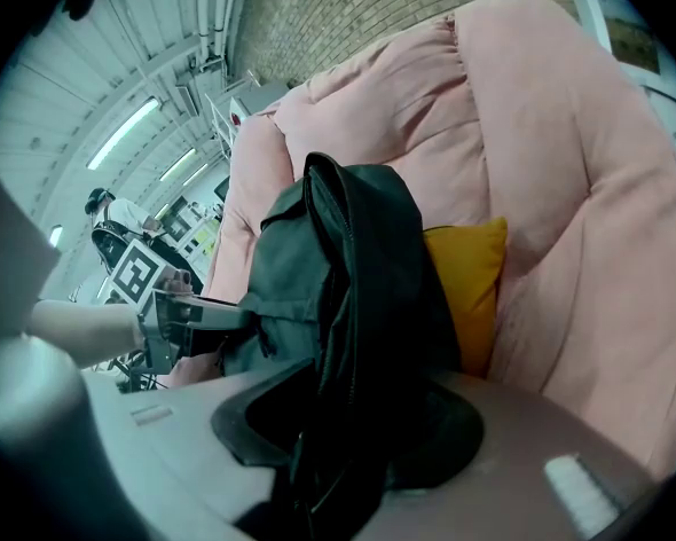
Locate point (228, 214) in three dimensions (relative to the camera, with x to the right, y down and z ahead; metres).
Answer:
(-0.245, -0.125, 0.344)

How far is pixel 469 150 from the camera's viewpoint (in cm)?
15.5

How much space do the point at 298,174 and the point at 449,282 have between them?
34.6 cm

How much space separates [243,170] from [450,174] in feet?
1.289

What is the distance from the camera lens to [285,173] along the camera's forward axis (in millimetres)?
343

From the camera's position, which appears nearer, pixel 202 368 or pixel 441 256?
pixel 441 256

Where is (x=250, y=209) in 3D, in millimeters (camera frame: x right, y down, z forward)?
(-186, -130, 337)

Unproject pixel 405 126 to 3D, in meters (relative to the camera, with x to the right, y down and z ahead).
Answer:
(0.089, -0.197, 0.188)

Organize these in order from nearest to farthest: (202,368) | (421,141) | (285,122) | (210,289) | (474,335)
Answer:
(474,335) < (421,141) < (202,368) < (285,122) < (210,289)

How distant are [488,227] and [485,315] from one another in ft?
0.264

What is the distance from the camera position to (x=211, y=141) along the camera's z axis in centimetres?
321.1

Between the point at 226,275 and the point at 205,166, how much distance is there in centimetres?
521.4

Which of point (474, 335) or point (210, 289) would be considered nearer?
point (474, 335)

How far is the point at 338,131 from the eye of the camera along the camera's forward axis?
237mm

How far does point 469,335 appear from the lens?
0.399ft

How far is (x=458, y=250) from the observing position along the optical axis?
5.15 inches

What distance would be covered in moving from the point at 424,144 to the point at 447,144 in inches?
1.23

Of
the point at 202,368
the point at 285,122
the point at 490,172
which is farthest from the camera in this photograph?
the point at 285,122

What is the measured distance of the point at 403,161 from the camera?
22.1 cm

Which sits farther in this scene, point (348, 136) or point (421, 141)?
point (348, 136)

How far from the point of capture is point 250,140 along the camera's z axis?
32.2 cm

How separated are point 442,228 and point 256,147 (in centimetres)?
40.6

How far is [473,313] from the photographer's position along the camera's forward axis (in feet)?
0.395
